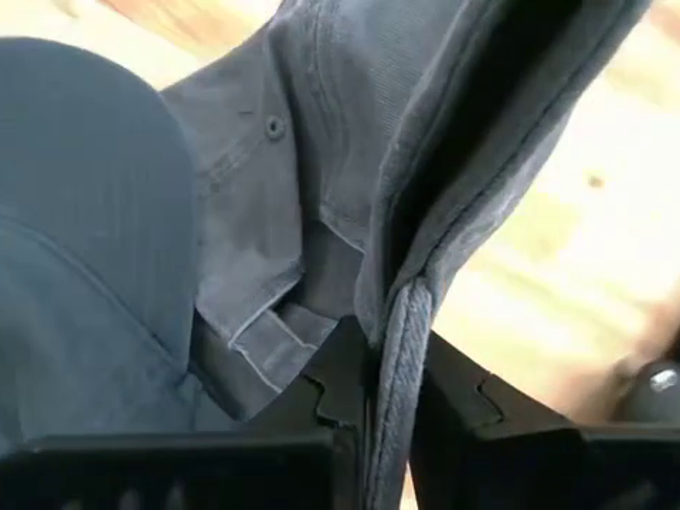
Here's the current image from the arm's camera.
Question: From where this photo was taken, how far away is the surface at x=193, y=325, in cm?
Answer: Its depth is about 20.4 cm.

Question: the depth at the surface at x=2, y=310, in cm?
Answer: About 19.1 cm from the camera.

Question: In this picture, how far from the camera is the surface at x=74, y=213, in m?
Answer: The surface at x=74, y=213 sits about 0.200 m away.

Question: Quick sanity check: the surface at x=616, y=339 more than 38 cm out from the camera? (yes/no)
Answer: no

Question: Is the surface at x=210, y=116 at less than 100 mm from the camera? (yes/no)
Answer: no

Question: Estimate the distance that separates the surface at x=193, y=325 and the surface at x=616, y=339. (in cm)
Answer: Roughly 24.2 cm.

